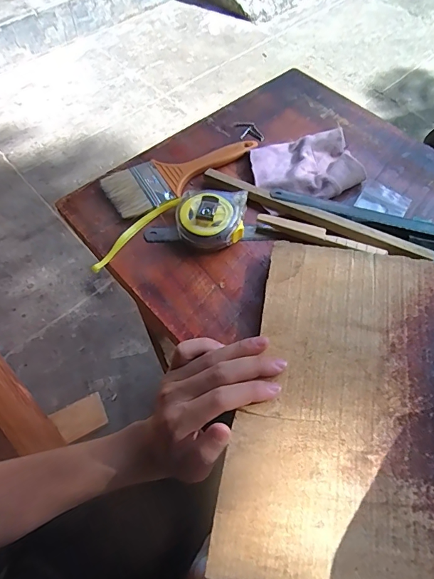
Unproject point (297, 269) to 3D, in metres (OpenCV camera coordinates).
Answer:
(0.077, -0.019, 0.380)

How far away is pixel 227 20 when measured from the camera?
2159mm

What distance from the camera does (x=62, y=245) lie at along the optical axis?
59.26 inches

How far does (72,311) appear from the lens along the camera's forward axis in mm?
1371

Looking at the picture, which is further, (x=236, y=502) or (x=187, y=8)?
(x=187, y=8)

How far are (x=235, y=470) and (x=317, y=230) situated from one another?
0.248 metres

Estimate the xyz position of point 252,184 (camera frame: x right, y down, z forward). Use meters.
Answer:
(0.041, -0.120, 0.454)

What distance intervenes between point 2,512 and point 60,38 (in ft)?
7.789

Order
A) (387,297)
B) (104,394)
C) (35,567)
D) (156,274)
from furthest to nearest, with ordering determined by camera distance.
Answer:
(104,394) > (35,567) > (156,274) > (387,297)

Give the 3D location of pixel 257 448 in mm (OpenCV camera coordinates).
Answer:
(31, 121, 303)

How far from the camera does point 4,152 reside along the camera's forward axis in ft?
5.887

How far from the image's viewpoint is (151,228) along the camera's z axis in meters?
0.434

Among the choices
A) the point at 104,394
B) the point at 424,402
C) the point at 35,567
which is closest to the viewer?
the point at 424,402

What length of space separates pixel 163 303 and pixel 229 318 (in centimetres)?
6.6

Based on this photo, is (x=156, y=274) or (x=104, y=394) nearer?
(x=156, y=274)

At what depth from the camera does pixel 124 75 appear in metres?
2.007

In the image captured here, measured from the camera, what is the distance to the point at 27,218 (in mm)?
1565

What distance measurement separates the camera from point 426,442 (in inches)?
11.91

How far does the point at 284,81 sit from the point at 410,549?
0.558 m

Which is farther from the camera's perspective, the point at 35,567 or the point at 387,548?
the point at 35,567

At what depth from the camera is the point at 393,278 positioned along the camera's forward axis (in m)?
0.376

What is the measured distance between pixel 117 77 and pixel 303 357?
6.842ft

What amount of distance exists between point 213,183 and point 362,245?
7.10 inches
